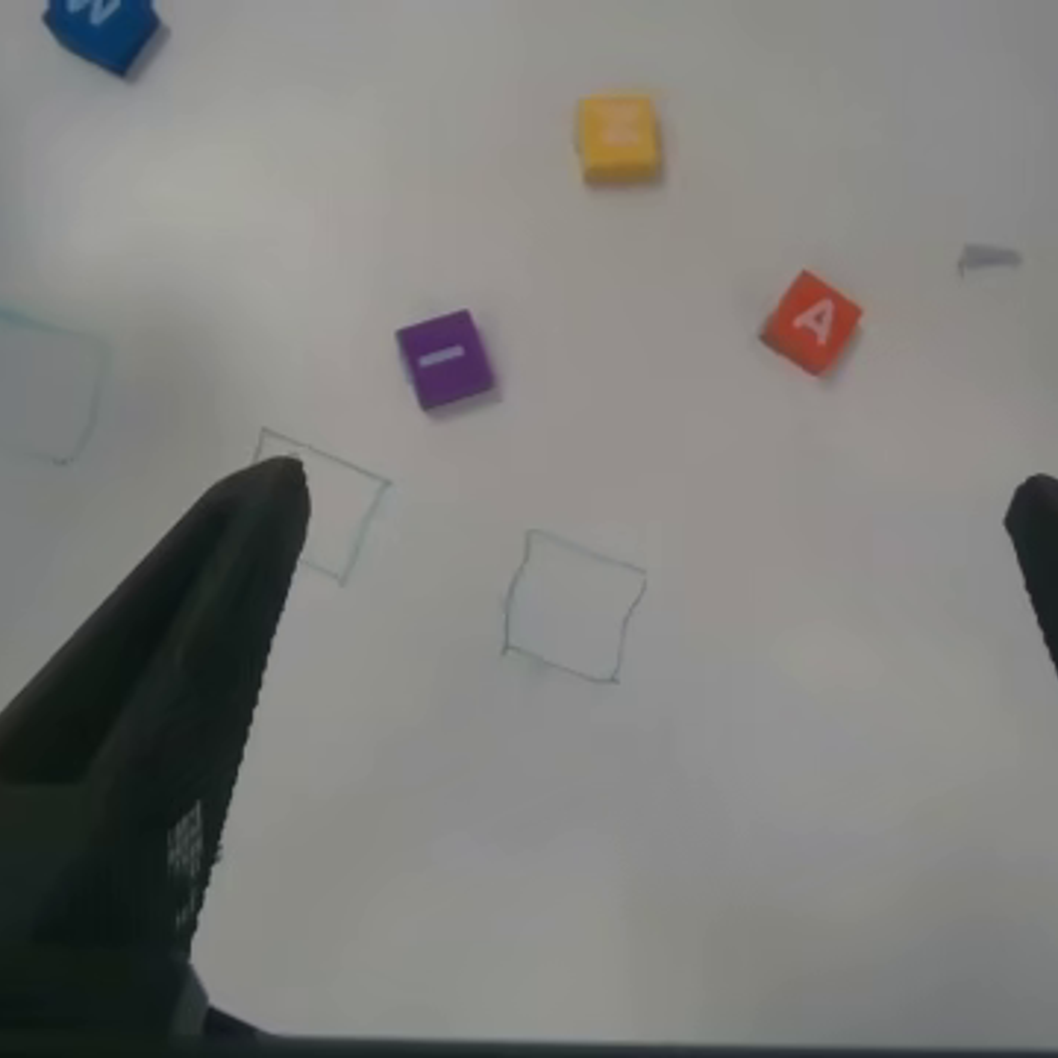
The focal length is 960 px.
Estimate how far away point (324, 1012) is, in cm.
35.4
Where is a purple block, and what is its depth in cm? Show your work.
Position in the image: (445, 351)
Endpoints: (432, 319), (458, 397)
Size in pixels = √((458 - 432)² + (397 - 319)²) = 82 px
Physical size ≈ 3.2 cm
Distance = focal length · physical size / size in pixels = 960 · 3.2 / 82 = 37.5 cm
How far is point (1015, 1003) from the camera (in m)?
0.382
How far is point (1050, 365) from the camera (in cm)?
41.0
